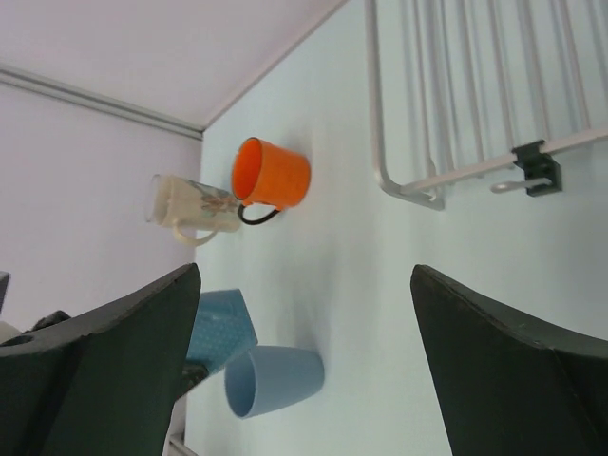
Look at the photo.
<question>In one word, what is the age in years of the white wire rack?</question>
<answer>Unknown</answer>
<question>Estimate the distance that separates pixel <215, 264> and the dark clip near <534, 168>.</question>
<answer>Approximately 625 millimetres.</answer>
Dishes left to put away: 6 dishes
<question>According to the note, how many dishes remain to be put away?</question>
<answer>6 dishes</answer>
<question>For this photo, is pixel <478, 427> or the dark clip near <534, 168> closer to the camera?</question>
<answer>Pixel <478, 427>.</answer>
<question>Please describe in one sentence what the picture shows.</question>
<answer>Two dark gripper fingers reach over a white surface on which there are several cups and mugs and a white wire rack.</answer>
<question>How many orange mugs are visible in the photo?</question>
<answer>One orange mug</answer>
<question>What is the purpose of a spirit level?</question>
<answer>A spirit level shows whether a surface is horizontal or vertical.</answer>
